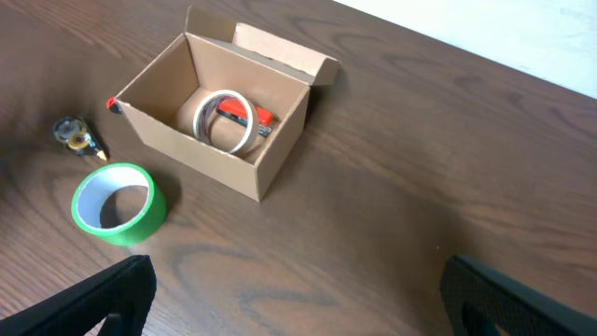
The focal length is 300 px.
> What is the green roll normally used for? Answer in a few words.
Sticking things together
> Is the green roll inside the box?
No, the green roll is on the table outside the box.
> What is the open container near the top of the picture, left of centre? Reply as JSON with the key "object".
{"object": "cardboard box"}
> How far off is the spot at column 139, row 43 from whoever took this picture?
528 mm
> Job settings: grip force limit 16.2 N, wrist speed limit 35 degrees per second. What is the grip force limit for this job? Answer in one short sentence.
The grip force limit is 16.2 N.
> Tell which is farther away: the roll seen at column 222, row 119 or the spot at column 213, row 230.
The roll seen at column 222, row 119
